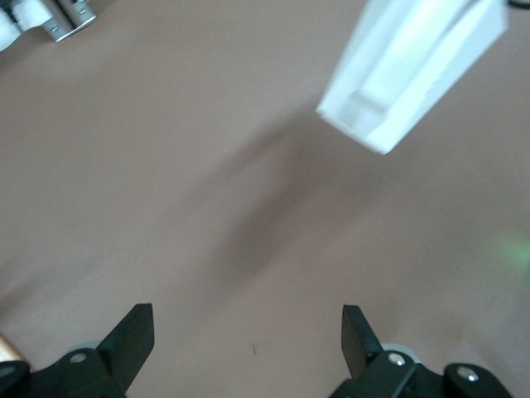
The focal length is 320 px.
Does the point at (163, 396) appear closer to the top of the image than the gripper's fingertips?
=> no
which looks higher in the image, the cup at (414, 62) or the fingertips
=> the cup at (414, 62)
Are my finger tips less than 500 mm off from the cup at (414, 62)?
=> yes
